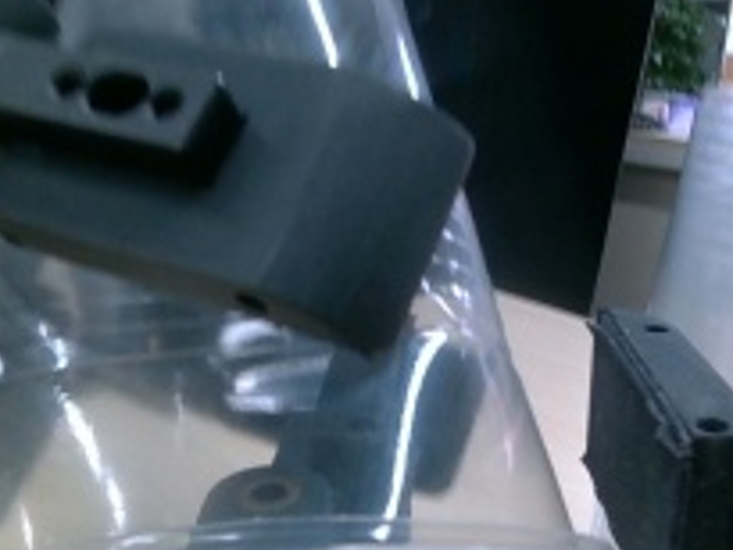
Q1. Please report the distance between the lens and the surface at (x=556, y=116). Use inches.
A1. 57.8 in

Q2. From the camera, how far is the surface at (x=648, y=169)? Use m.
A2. 1.804 m

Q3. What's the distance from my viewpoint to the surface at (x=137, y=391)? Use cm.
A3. 9.2 cm

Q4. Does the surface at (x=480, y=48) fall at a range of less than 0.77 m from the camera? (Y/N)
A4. N

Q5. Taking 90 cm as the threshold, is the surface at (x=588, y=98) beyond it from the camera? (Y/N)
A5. Y

